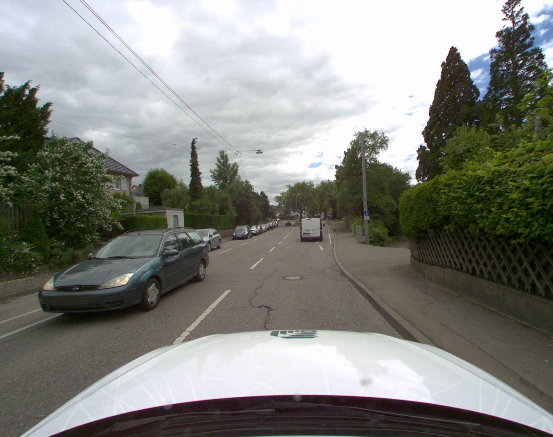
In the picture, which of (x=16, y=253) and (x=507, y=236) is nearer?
(x=507, y=236)

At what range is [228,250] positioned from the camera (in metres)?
17.0

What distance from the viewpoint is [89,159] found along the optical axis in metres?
12.4

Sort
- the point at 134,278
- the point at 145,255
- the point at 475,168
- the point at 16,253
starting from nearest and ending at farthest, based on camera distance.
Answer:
1. the point at 475,168
2. the point at 134,278
3. the point at 145,255
4. the point at 16,253

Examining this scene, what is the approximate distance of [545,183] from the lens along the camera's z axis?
2912mm

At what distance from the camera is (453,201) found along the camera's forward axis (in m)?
4.72

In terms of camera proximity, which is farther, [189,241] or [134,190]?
[134,190]

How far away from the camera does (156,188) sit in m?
44.7

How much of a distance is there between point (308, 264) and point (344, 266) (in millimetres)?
1511

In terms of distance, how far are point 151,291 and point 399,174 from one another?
5663 cm

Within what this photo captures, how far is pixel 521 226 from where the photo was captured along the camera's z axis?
331cm

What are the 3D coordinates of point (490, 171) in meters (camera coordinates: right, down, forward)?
(3.05, -0.65, 3.93)

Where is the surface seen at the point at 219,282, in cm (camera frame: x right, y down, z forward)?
(-140, 158, 718)

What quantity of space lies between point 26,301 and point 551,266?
363 inches

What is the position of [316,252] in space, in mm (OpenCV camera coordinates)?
(2103, 1739, 14592)

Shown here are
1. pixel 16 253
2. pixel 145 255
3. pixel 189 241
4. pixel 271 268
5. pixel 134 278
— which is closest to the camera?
pixel 134 278

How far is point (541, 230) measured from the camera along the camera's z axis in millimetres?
3069

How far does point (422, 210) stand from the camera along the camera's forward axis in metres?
6.00

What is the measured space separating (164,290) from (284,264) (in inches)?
198

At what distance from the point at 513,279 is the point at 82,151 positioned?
1442 centimetres

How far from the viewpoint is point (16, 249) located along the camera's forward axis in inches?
390

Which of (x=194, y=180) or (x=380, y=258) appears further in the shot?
(x=194, y=180)

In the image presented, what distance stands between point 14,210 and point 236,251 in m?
9.01
